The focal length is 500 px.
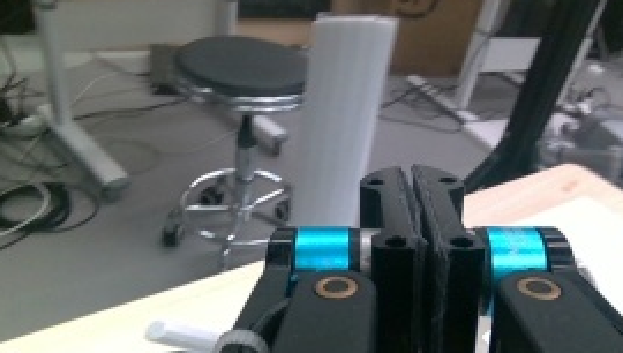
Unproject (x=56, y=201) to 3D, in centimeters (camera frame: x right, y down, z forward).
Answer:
(-68.3, 7.2, 142.4)

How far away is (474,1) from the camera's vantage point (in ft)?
8.16

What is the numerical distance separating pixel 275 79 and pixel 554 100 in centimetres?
77.3

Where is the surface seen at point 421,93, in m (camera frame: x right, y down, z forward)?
(0.551, -0.412, 2.484)

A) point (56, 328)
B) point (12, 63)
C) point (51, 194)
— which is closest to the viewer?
point (56, 328)

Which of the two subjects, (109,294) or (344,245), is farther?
(109,294)

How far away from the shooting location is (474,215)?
1.769ft

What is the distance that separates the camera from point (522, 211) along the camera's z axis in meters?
0.56

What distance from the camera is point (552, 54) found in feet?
4.07

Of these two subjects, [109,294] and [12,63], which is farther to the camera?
[12,63]

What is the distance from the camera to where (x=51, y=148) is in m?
1.64

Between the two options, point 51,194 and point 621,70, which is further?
point 621,70

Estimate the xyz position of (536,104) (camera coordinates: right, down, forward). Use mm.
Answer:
(606, -193, 1305)

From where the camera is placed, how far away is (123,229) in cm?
137.5

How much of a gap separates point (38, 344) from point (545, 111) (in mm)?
1304

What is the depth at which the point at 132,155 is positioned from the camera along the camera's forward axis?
1675 mm

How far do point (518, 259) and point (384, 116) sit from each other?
7.080 feet

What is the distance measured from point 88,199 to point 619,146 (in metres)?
1.80

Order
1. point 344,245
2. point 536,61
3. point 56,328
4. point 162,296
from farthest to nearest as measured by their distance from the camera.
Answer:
point 536,61
point 162,296
point 56,328
point 344,245

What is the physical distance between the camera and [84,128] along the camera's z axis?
1777 millimetres

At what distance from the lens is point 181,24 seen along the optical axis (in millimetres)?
1774

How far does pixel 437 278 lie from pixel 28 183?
5.190 ft

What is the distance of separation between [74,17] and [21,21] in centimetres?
94.9
